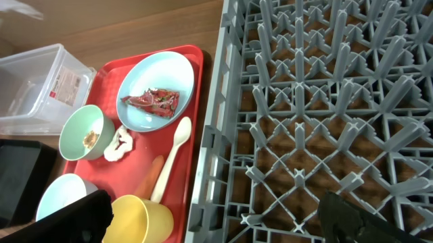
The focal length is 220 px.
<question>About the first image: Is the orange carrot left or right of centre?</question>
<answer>left</answer>
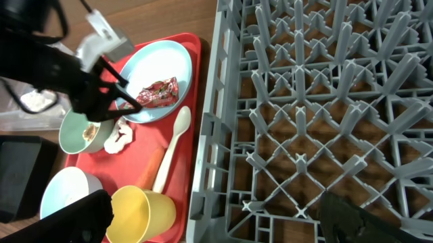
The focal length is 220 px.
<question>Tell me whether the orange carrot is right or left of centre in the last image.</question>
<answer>left</answer>
